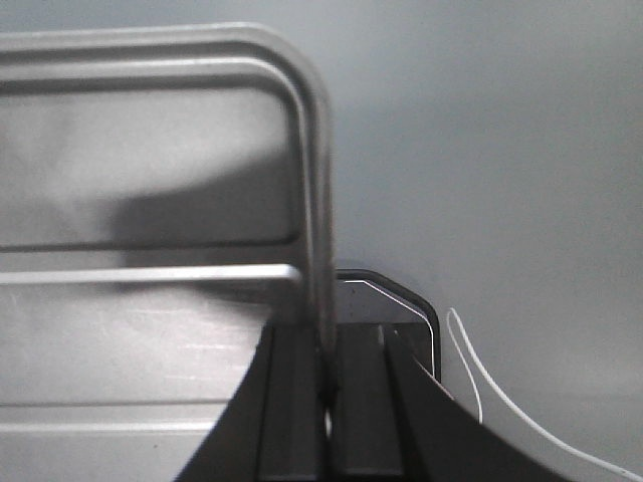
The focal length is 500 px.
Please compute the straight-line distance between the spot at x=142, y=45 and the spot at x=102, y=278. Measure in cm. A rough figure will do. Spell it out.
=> six centimetres
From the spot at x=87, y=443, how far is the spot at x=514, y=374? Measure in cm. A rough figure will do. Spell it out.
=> one hundred seven centimetres
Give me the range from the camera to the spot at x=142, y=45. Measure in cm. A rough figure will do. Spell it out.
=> eleven centimetres
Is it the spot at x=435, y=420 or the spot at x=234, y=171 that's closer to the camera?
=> the spot at x=435, y=420
